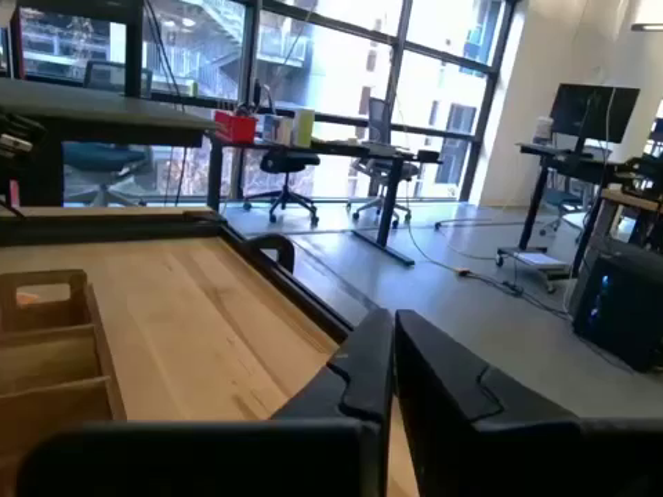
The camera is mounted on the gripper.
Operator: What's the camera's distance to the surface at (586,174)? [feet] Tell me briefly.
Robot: About 9.2 ft from the camera.
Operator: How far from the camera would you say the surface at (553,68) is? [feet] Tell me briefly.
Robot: It's roughly 16.1 ft from the lens.
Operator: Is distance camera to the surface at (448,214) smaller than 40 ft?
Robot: Yep.
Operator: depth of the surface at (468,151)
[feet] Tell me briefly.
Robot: 17.0 ft from the camera.
